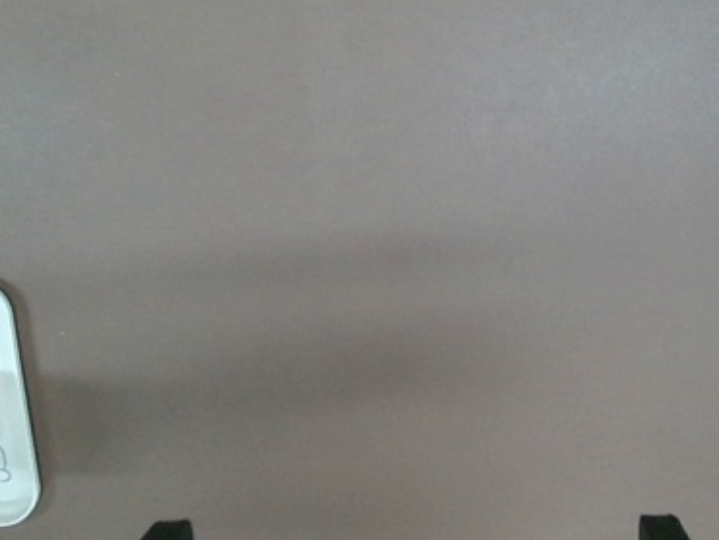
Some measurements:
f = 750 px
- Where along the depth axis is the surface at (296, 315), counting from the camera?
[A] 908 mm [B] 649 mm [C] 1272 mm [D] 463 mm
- [B]
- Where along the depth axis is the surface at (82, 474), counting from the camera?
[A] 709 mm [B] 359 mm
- [A]
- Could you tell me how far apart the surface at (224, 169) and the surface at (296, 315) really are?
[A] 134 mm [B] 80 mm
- [A]
